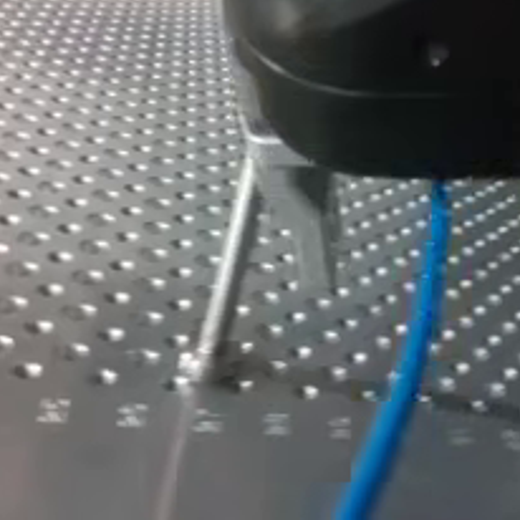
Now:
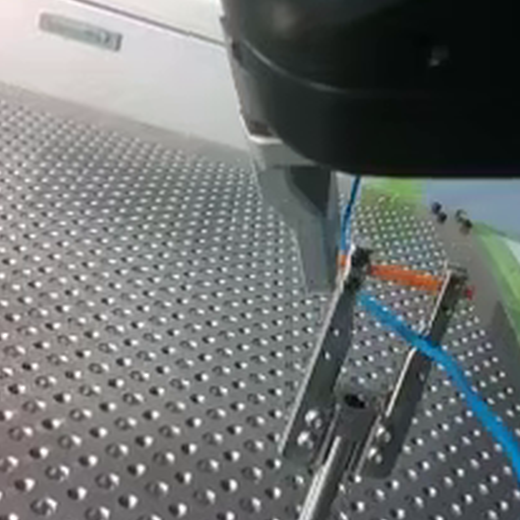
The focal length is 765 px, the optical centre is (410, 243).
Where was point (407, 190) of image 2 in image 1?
out of view
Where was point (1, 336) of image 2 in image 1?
out of view
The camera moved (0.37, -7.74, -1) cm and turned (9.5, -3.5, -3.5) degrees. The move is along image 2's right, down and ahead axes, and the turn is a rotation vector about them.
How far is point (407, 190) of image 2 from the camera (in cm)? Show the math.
In image 1: out of view, so can't triangulate
Depth: about 89.2 cm
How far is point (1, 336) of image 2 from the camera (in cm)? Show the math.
In image 1: out of view, so can't triangulate
Depth: about 38.7 cm
